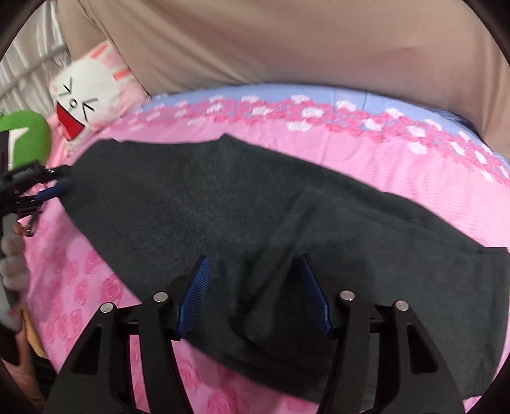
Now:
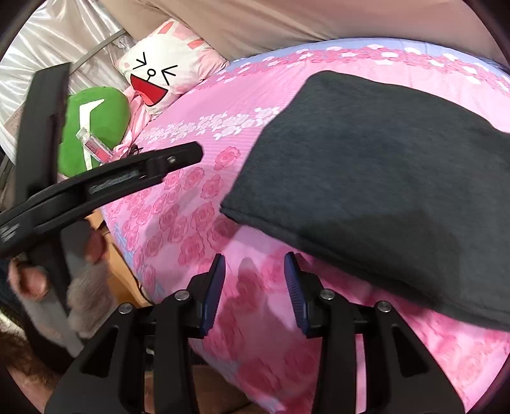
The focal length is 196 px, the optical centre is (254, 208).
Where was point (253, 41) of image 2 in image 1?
[175, 78]
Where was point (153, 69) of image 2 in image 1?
[75, 100]
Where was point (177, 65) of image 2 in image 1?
[97, 99]
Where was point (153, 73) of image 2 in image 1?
[74, 105]
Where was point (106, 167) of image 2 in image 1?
moved
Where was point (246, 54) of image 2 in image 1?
[168, 91]
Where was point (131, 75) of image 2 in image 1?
[57, 102]
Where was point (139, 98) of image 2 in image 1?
[61, 128]
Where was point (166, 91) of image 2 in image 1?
[83, 126]
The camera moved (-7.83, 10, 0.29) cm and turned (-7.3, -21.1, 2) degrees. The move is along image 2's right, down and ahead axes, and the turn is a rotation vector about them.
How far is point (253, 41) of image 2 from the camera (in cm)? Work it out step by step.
In image 1: (175, 78)
Lens distortion: too large to triangulate
Estimated depth ≈ 46.5 cm
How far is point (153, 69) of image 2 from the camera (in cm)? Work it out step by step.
In image 1: (75, 100)
Lens distortion: too large to triangulate
Estimated depth ≈ 49.3 cm
